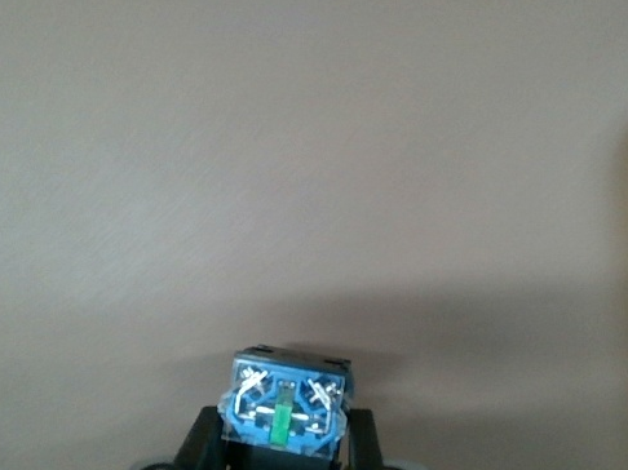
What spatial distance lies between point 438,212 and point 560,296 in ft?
0.18

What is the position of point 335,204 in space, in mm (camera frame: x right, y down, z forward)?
(8, -11, 192)

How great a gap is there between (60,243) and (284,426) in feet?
0.39

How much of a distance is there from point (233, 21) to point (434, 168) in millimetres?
97

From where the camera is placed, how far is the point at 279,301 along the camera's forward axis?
0.622 ft

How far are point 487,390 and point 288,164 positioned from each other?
0.11m

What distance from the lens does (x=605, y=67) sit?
0.19 meters

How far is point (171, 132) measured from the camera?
19.6 cm

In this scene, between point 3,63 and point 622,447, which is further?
point 3,63

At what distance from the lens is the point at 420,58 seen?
19.5 cm

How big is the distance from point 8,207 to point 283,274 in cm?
11.1

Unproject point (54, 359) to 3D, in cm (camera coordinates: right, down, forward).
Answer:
(-9.9, 4.8, 19.0)

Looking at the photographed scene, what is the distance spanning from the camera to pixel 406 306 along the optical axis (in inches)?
7.41

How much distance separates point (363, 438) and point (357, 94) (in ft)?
0.41

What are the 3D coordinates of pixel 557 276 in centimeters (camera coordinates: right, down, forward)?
(9.2, 1.6, 18.7)

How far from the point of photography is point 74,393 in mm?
189

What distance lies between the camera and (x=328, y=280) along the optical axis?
0.622 ft

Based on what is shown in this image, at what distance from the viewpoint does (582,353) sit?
0.18m

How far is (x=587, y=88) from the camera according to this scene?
0.19 metres
